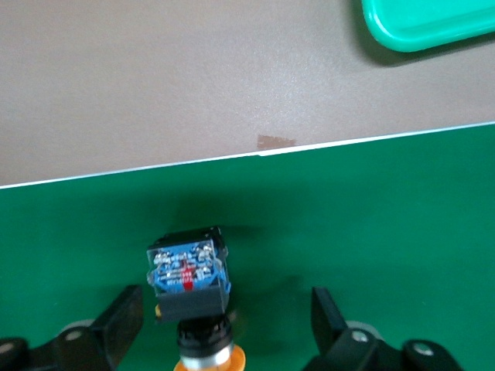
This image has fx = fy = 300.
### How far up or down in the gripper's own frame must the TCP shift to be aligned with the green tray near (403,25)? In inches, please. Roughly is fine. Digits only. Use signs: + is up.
7

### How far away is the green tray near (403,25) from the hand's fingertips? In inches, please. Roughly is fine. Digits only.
9

